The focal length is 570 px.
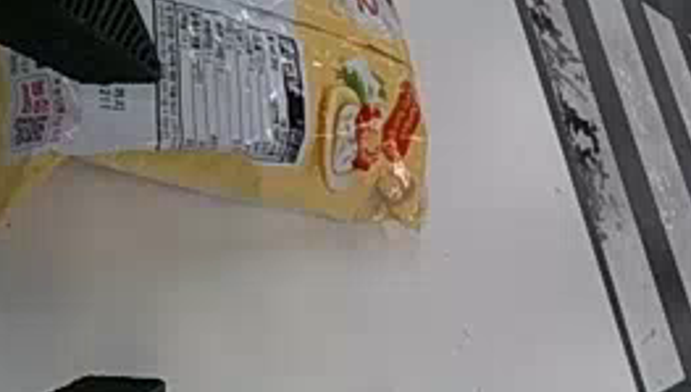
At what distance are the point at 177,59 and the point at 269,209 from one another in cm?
10.6

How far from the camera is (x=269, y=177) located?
0.25 meters

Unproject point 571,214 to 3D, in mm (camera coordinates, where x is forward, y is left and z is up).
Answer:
(512, -206, -17)

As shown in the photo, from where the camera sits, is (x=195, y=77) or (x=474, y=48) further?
(x=474, y=48)

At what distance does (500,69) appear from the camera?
51.7 centimetres

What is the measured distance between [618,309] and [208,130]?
2255mm

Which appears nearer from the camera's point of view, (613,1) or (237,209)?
(237,209)

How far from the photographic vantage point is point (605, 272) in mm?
2163

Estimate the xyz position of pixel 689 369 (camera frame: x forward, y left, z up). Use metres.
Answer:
(2.362, -1.487, -0.750)

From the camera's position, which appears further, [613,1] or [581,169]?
[613,1]

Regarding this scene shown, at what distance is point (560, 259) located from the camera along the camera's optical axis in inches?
18.60

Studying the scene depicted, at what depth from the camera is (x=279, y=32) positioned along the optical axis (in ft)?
0.81

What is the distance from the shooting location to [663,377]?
7.171 feet

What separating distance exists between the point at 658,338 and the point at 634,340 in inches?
8.86

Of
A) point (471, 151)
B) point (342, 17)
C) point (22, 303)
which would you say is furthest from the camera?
point (471, 151)

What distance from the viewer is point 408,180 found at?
0.32m

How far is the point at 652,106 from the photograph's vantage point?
3.19 meters

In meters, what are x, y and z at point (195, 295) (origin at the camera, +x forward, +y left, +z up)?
(0.252, 0.066, -0.044)

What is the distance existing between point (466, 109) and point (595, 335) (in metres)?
0.22

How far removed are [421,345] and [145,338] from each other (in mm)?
164

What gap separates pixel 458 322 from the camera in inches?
14.18

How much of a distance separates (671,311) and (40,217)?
108.54 inches

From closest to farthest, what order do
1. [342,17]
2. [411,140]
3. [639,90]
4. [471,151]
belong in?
[342,17], [411,140], [471,151], [639,90]
